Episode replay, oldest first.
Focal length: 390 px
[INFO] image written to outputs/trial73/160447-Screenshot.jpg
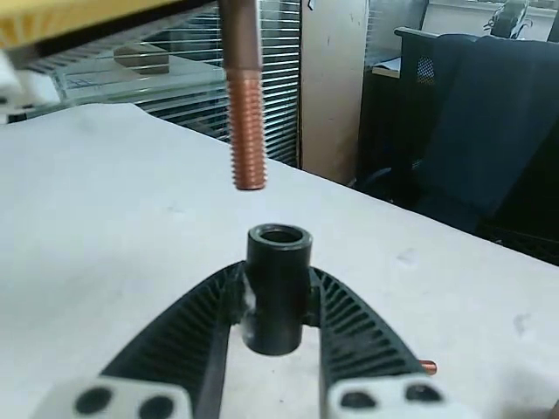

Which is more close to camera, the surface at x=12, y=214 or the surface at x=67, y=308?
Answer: the surface at x=67, y=308
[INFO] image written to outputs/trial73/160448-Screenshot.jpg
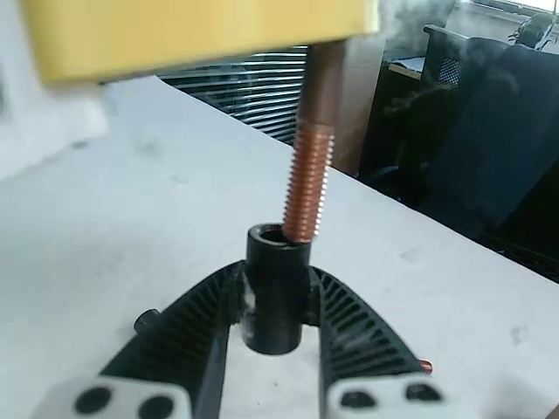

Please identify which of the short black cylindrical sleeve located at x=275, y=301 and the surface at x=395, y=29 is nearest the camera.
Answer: the short black cylindrical sleeve located at x=275, y=301
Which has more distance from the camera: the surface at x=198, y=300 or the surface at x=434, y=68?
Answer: the surface at x=434, y=68
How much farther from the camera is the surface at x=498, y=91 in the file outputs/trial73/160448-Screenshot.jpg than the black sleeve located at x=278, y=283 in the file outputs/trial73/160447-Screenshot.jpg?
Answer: 12.1 inches
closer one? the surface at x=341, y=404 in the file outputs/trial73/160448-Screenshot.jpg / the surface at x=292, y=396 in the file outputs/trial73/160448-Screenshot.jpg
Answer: the surface at x=341, y=404 in the file outputs/trial73/160448-Screenshot.jpg
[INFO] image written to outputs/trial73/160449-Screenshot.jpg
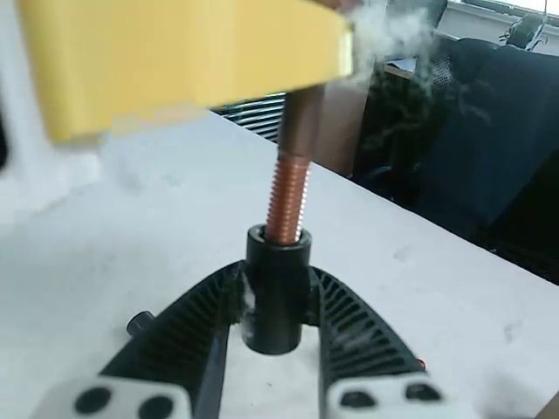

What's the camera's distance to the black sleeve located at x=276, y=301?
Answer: 4.6 inches
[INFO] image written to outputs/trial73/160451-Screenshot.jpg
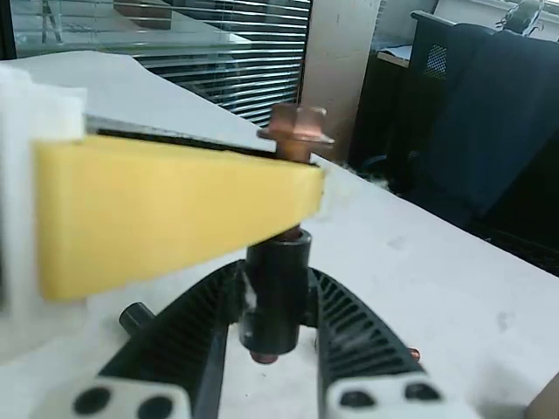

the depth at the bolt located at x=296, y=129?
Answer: 4.0 inches
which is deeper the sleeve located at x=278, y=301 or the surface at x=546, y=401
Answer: the surface at x=546, y=401
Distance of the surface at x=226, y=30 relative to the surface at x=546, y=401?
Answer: 36.8 inches
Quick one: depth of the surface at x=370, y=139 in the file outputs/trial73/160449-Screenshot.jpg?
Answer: 58.7 inches
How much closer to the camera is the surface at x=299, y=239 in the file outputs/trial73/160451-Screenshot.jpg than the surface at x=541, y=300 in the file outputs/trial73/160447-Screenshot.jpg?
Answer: 9.0 inches
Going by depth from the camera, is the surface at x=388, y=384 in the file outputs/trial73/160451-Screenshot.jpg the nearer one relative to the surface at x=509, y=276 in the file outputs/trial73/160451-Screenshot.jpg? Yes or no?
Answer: yes
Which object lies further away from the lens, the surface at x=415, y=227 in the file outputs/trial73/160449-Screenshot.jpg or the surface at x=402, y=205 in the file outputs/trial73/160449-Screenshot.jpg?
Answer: the surface at x=402, y=205 in the file outputs/trial73/160449-Screenshot.jpg
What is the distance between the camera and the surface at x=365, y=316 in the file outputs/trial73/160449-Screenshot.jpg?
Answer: 4.0 inches
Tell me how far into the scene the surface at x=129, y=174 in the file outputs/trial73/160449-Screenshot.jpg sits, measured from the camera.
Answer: 16.1 inches
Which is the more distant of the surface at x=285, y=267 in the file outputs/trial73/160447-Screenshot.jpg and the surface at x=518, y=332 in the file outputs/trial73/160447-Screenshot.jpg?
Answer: the surface at x=518, y=332 in the file outputs/trial73/160447-Screenshot.jpg
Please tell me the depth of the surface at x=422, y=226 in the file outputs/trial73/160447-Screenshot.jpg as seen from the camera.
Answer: 17.3 inches
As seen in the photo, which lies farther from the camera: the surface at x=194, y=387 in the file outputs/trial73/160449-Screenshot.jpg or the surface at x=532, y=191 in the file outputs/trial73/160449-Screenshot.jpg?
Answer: the surface at x=532, y=191 in the file outputs/trial73/160449-Screenshot.jpg
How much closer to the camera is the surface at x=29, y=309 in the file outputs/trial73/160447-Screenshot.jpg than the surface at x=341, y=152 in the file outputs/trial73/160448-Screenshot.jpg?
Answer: 42.0 inches
